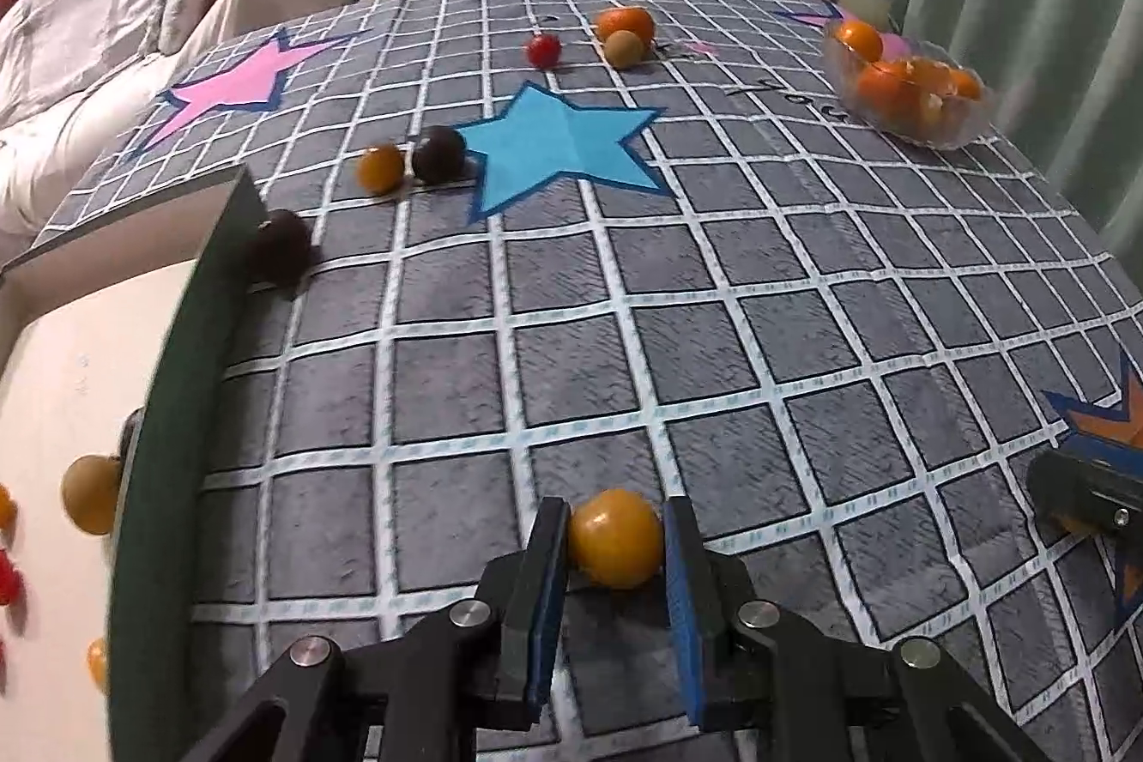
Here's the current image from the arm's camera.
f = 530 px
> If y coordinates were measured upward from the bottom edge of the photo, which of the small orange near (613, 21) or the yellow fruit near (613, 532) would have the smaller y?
The yellow fruit
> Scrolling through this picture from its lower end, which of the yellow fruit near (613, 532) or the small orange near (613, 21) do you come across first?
The yellow fruit
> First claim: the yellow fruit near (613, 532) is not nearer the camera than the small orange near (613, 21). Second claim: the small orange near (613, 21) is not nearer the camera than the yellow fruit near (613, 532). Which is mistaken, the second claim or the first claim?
The first claim
